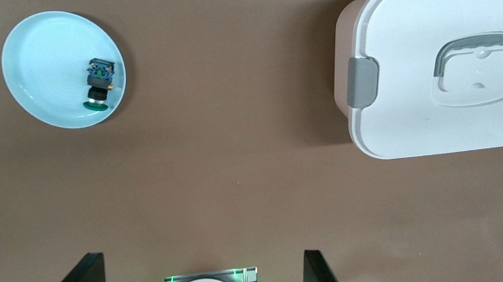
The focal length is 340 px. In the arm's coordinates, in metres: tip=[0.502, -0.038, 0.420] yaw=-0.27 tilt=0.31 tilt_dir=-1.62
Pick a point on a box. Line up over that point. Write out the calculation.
Box: pixel (433, 75)
Going straight down, the gripper lands at: (202, 70)
Offset right in the picture ≈ 0.292 m
Offset up in the picture ≈ 0.018 m
Picture right, in the arm's axes = (cos(yaw), sin(yaw)) = (cos(-0.27), sin(-0.27)) = (0.964, -0.267)
Picture up, in the arm's axes = (-sin(yaw), cos(yaw)) = (0.267, 0.964)
Move = offset right × picture right + offset up × picture up = 0.292 × (0.964, -0.267) + 0.018 × (0.267, 0.964) = (0.286, -0.061) m
Goal = tip + move = (0.502, -0.038) + (0.286, -0.061) = (0.788, -0.099) m
Distance to move = √(0.286² + (-0.061)²) = 0.292 m
Already lined up (within 0.02 m)? 0.292 ≥ 0.02, so no
